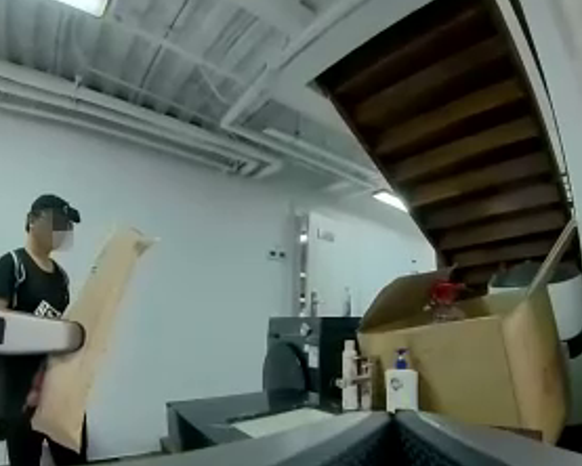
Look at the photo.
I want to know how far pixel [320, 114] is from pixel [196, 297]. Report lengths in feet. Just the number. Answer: 5.9
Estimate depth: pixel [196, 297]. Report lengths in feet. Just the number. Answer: 9.1
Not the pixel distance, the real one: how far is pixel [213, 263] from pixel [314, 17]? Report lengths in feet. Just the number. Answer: 6.8
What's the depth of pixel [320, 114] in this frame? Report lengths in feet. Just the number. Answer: 7.8
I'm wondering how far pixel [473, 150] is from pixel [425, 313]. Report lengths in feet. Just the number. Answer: 4.3
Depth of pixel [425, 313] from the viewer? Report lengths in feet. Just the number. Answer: 3.8
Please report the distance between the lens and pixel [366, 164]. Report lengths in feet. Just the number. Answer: 10.3
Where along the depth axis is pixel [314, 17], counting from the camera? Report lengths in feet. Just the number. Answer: 5.8
